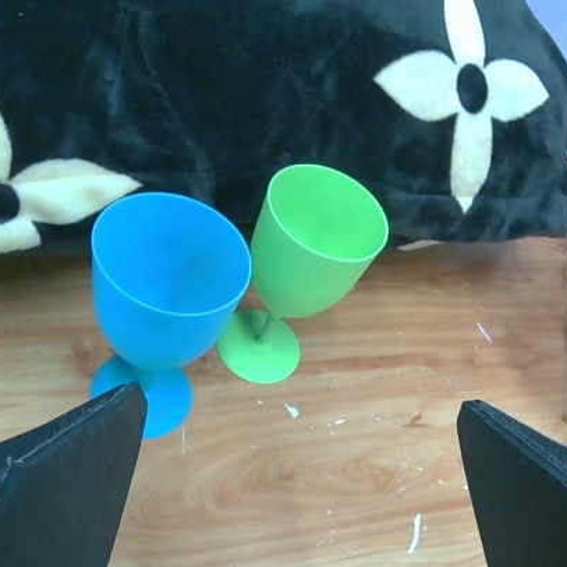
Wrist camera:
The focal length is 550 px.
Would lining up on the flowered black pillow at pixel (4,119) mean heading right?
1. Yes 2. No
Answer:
2
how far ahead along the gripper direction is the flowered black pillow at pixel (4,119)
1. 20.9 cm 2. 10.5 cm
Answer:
1
